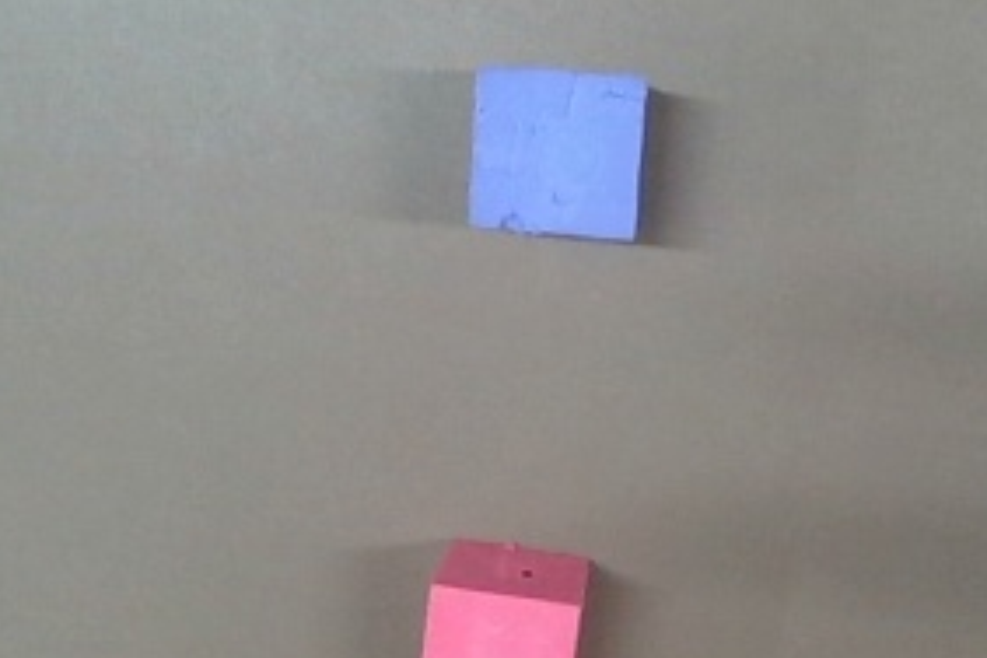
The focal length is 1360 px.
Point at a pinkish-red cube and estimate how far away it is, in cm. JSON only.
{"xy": [502, 645], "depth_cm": 54.0}
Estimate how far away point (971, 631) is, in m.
0.60
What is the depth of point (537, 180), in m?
0.50
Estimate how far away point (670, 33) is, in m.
0.54
